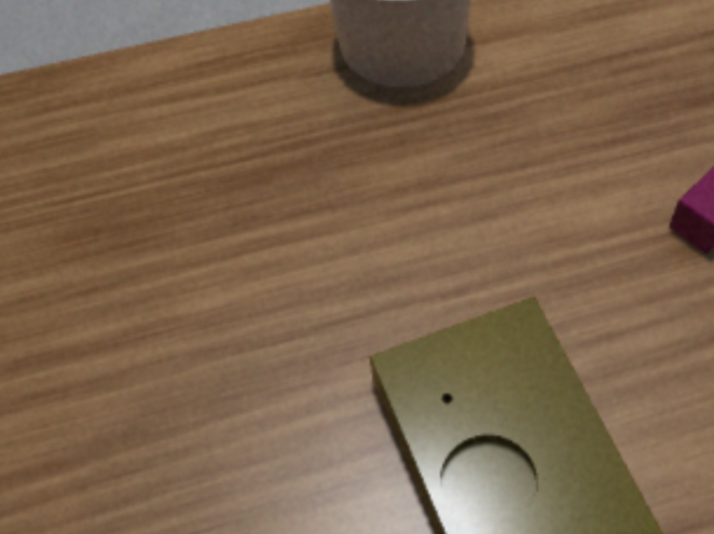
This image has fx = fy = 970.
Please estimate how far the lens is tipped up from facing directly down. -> 33°
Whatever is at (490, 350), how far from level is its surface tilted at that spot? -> 0°
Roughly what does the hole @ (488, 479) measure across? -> 4.0 centimeters
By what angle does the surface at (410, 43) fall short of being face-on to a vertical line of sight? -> 87°
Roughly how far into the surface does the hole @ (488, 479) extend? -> 0.7 centimeters
